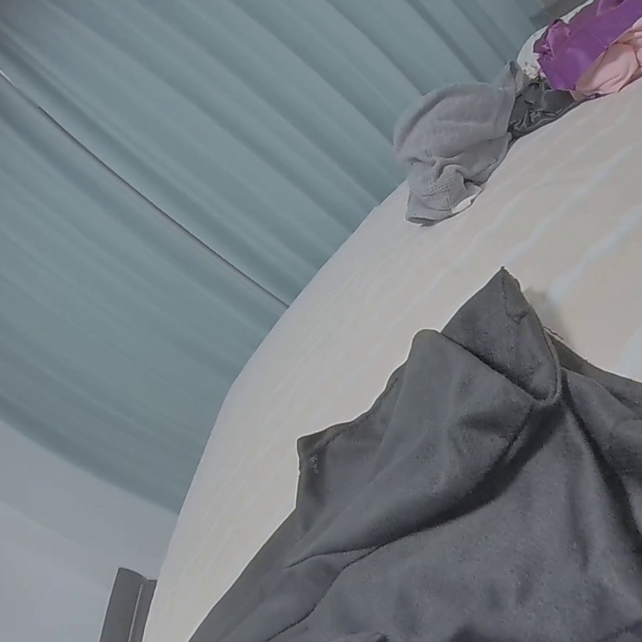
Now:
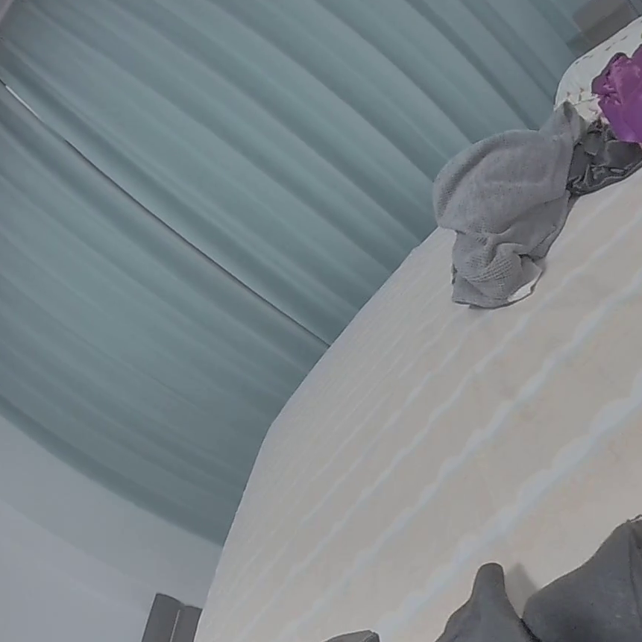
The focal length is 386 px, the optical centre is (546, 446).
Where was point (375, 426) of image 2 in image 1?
[334, 331]
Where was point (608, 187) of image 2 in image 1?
[541, 127]
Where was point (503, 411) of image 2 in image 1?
[440, 275]
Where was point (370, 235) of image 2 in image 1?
[333, 198]
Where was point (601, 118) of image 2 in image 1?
[540, 73]
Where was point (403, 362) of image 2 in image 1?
[361, 281]
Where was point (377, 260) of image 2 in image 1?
[338, 221]
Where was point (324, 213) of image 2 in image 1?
[289, 177]
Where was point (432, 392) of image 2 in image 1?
[385, 288]
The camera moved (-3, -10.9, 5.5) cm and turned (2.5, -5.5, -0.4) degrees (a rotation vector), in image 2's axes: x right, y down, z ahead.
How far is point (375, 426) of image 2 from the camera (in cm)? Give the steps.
Same point in image 1: (334, 331)
Lens distortion: too large to triangulate
Depth by eye ≈ 43.0 cm
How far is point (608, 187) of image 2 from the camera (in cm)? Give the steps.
Same point in image 1: (541, 127)
Lens distortion: too large to triangulate
Depth by eye ≈ 37.5 cm
